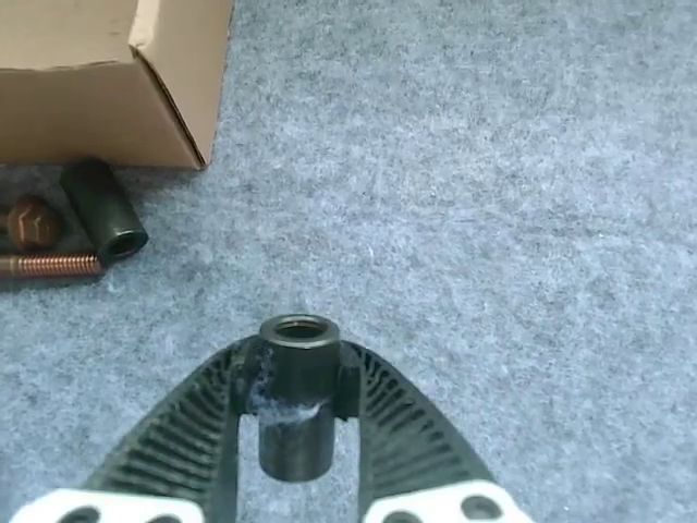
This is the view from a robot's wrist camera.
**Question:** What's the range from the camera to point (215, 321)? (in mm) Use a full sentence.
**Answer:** Measured from the camera, point (215, 321) is 179 millimetres away.

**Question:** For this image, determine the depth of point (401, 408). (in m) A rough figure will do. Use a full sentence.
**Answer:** The camera is separated from point (401, 408) by 0.10 metres.

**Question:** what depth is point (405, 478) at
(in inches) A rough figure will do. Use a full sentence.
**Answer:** Relative to the camera, point (405, 478) sits at a depth of 3 inches.

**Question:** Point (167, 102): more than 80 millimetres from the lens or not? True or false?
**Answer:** True.

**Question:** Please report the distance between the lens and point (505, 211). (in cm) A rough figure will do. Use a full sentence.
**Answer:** The distance between the lens and point (505, 211) is 19 centimetres.

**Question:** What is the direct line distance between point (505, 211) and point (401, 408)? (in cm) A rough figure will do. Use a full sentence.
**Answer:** The distance separating point (505, 211) and point (401, 408) is roughly 11 centimetres.

